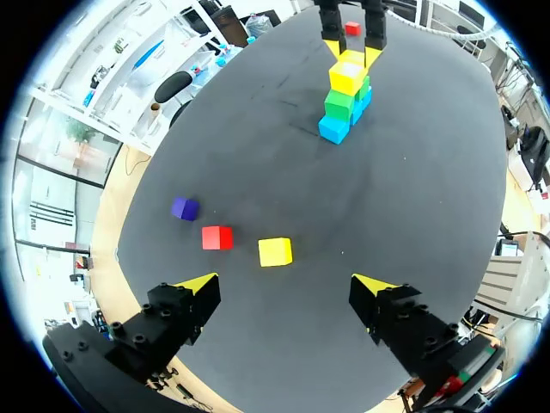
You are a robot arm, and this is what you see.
Please verify whether the lens is less than 3.2 inches from the yellow cube seen at column 275, row 252. Reply YES or NO. -> NO
Give me the range from the camera to pixel column 406, row 150. Roughly is fine. Reply in plain English. -> The depth is 8 inches.
Depth reading at pixel column 294, row 244? Roughly is fine. Reply in plain English. -> Somewhere near 9 inches.
Quick one: depth of pixel column 424, row 279? Roughly is fine. Reply in plain English. -> It's 6 inches away.
